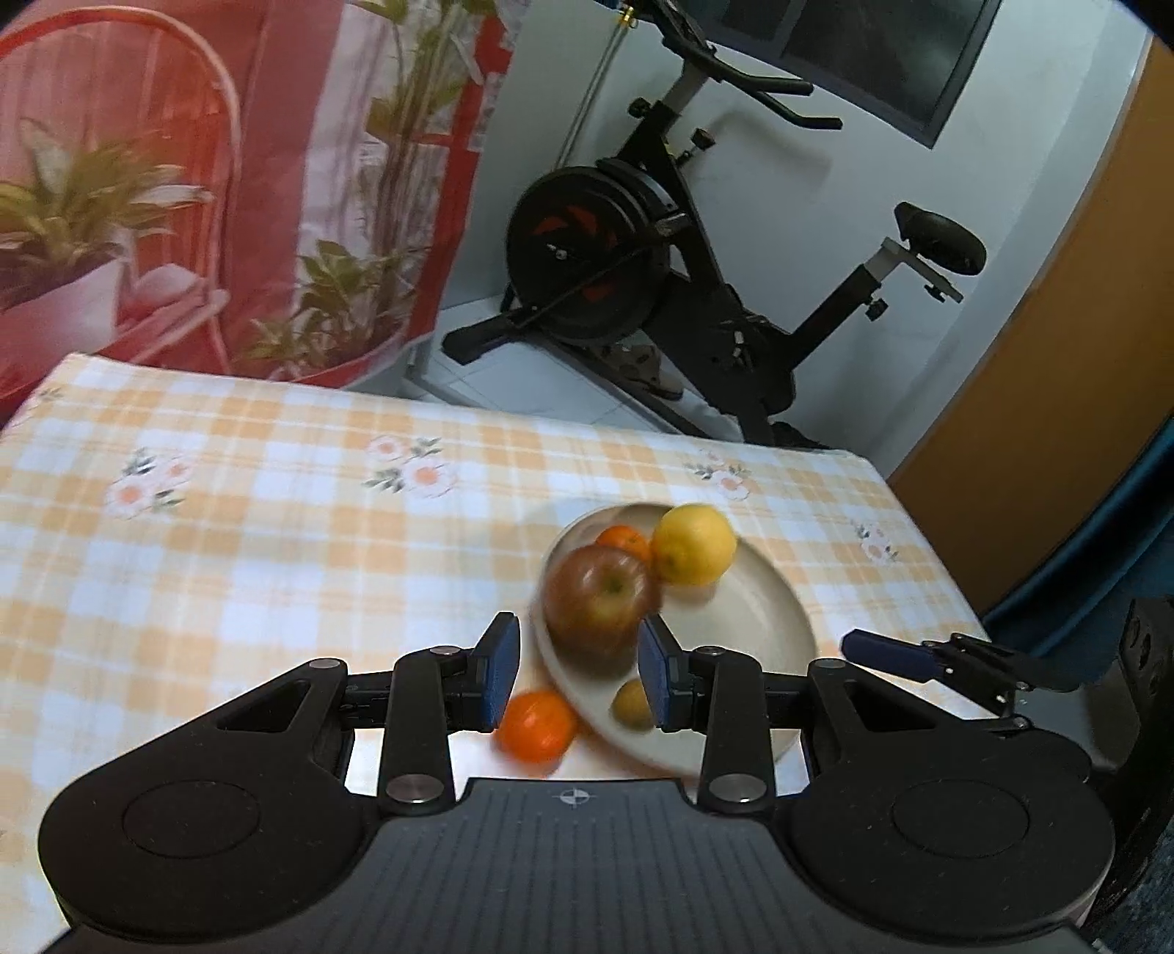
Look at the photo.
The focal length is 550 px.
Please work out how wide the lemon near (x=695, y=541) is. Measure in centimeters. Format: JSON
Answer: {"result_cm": 5.8}
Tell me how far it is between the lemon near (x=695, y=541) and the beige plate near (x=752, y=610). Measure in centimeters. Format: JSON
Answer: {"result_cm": 8.4}
